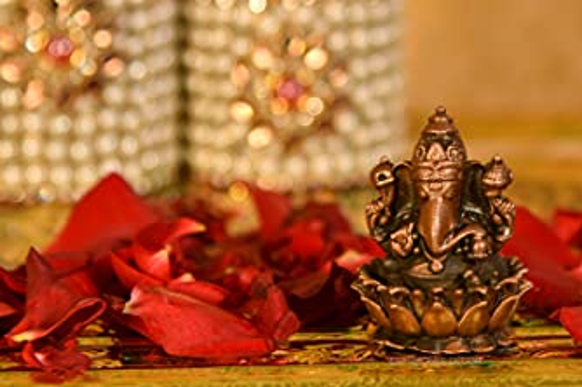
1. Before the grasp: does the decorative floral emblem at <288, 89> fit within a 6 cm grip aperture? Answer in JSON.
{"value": true}
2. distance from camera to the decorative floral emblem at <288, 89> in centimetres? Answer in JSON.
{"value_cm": 90.3}
